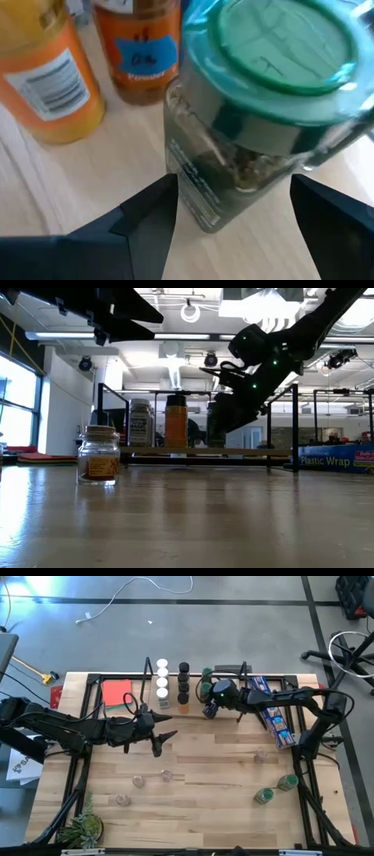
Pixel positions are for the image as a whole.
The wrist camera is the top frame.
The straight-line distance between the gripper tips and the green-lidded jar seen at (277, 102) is 2.5 in.
